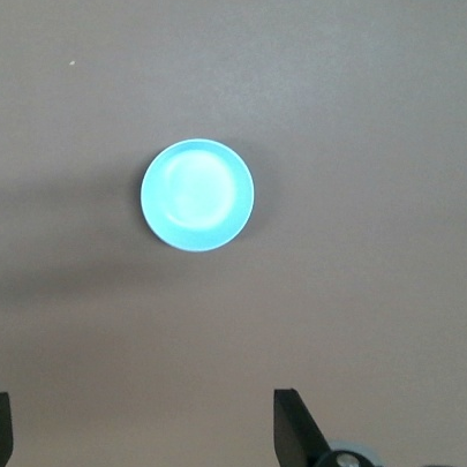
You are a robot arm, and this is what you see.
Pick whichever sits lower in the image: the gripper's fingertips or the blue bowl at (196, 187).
The gripper's fingertips.
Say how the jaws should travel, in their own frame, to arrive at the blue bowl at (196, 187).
1.7 in to the right, then 2.9 in up, then 14.3 in forward.
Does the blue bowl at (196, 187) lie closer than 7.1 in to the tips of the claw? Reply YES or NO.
NO.
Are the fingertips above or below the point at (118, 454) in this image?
Above.
